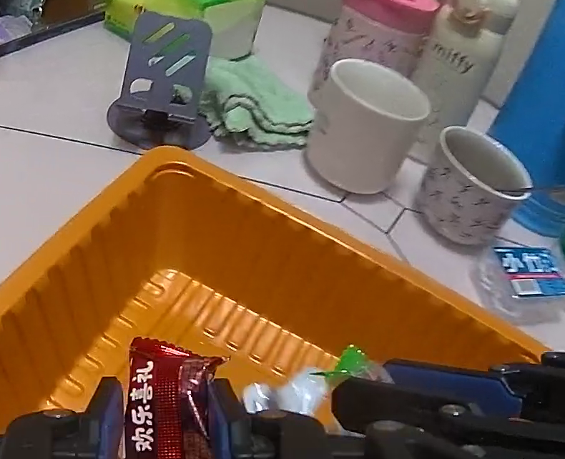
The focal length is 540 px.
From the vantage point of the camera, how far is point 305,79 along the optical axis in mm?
565

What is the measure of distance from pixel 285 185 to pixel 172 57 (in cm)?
13.1

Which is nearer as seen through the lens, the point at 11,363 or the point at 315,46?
the point at 11,363

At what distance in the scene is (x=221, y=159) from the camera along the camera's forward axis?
0.423 m

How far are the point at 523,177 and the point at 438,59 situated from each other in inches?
4.95

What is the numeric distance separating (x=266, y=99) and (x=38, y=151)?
202mm

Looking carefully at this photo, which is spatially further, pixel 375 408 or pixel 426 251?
pixel 426 251

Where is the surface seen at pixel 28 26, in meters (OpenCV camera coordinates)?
(-0.523, -0.449, 0.996)

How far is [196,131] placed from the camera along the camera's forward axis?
434 millimetres

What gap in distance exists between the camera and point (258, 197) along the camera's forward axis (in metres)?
0.296

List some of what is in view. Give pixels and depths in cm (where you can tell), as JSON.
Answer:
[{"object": "patterned cup", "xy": [470, 191], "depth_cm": 38.7}, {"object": "orange tray", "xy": [216, 244], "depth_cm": 31.1}, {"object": "white mug", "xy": [362, 123], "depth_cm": 38.5}, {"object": "grey phone stand", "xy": [163, 91], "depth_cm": 38.0}, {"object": "red wrapped candy", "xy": [166, 423]}, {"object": "green cloth", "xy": [255, 105], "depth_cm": 42.6}]

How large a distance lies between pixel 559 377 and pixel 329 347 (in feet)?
0.553

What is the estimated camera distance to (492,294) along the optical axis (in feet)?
1.288

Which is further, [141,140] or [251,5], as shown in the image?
[251,5]

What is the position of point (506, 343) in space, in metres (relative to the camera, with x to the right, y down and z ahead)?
(0.130, 0.062, 0.281)

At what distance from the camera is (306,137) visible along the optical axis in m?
0.461

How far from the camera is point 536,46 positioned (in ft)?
1.477

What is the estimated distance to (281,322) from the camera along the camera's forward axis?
1.044 feet
